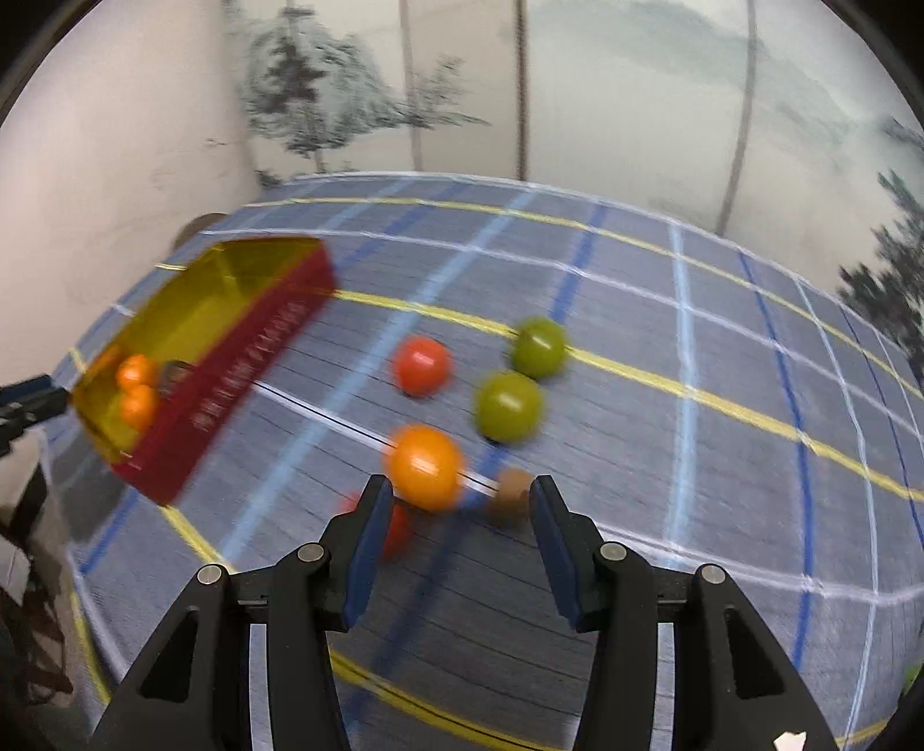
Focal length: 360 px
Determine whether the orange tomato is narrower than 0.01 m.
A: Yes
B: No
B: No

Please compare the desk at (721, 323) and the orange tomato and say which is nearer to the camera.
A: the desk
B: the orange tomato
B: the orange tomato

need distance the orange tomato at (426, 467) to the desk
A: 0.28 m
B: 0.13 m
A: 0.28 m

